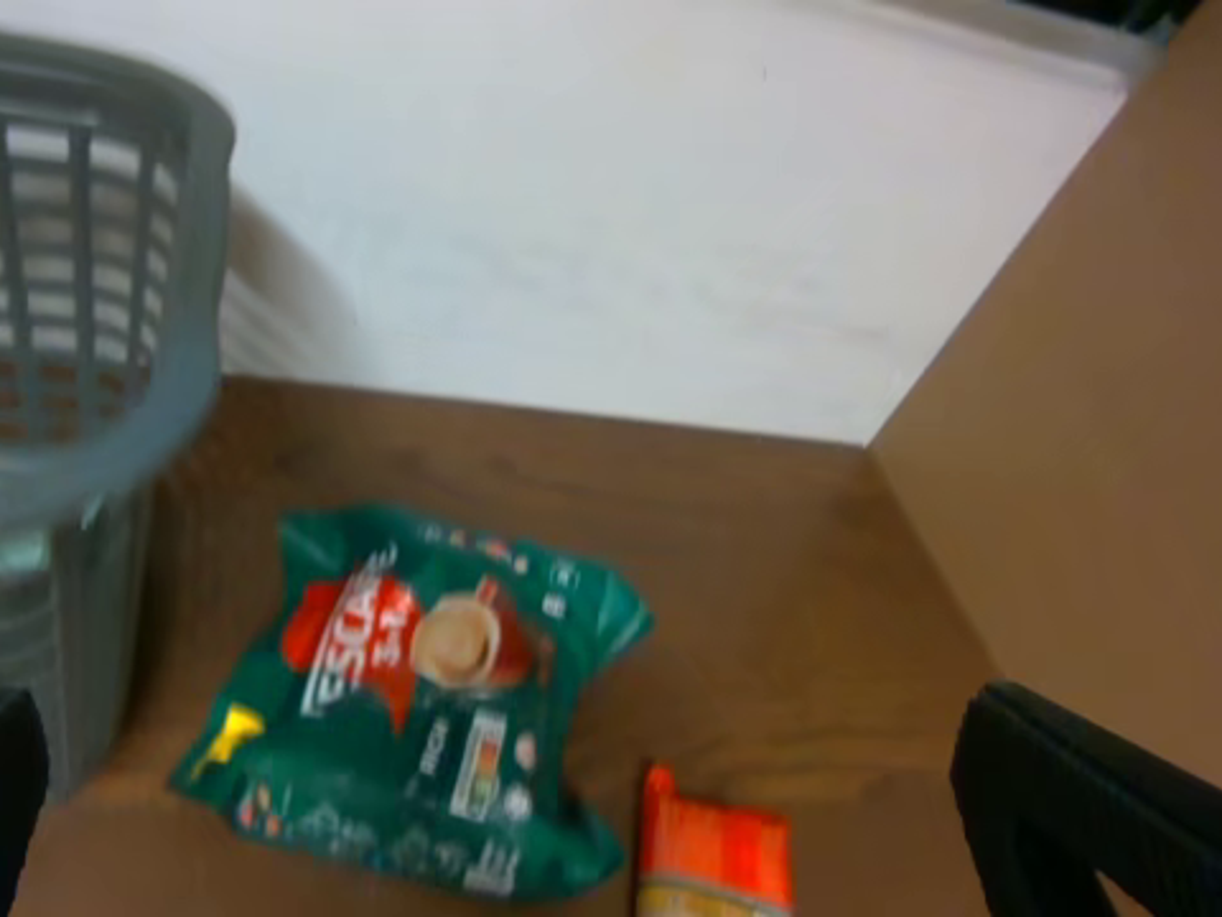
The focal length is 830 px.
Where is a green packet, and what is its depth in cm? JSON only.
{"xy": [372, 760], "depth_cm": 39.0}
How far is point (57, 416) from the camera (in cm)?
48.9
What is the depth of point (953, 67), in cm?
56.0
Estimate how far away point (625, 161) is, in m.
0.579
